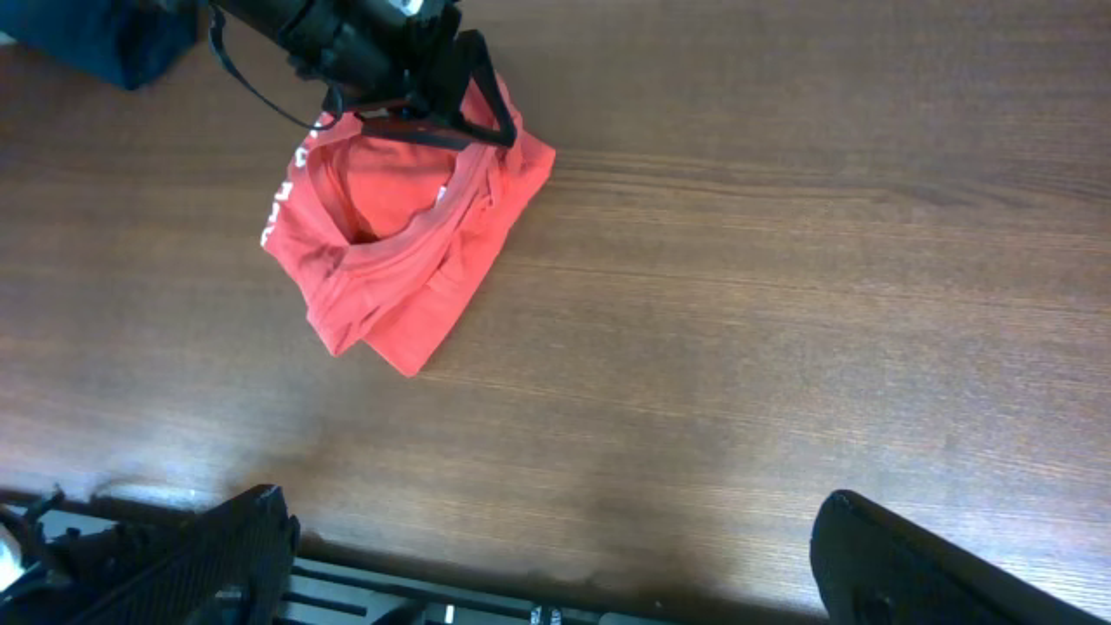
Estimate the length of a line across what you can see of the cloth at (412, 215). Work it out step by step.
Real span ≈ 18.3 cm
Edges: (302, 146), (490, 264)
Span in the image = √((490 − 302)² + (264 − 146)²) = 222 px
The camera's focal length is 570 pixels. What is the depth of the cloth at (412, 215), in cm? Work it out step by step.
Depth = focal length × real span / span in the image = 570 × 18.3 / 222 = 47.0 cm
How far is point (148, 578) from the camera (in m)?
0.063
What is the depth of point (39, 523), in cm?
49.3
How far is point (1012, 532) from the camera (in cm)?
37.5
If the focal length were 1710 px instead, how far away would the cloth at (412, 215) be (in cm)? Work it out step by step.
Depth = focal length × real span / span in the image = 1710 × 18.3 / 222 = 141.0 cm
